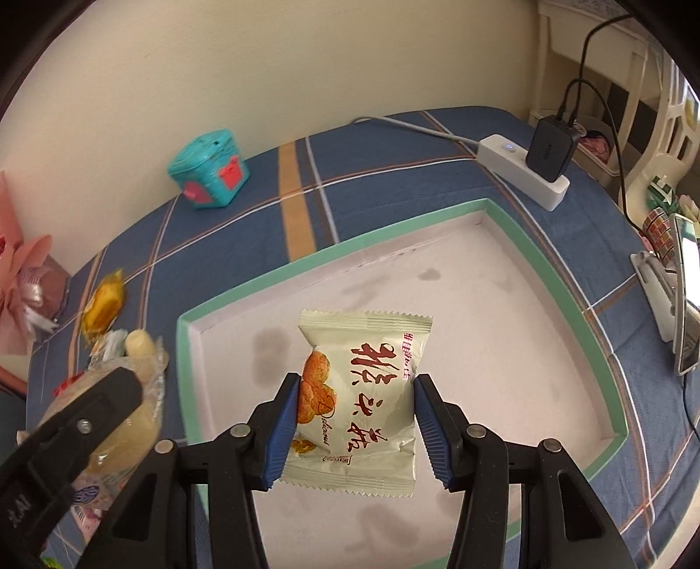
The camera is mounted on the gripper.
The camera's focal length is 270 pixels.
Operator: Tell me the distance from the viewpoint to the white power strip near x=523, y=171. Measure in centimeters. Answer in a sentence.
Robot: The white power strip near x=523, y=171 is at a depth of 22.6 cm.
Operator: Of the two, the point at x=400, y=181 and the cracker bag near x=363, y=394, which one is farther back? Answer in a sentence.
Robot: Of the pair the point at x=400, y=181 and the cracker bag near x=363, y=394, the one farther out is the point at x=400, y=181.
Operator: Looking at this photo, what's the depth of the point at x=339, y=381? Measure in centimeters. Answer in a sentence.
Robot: The camera sees the point at x=339, y=381 at a depth of 11.1 cm.
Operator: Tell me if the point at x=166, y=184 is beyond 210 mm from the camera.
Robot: yes
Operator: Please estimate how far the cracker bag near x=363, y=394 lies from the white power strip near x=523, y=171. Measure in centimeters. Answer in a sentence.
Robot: From the cracker bag near x=363, y=394 to the white power strip near x=523, y=171 it is 28.7 cm.
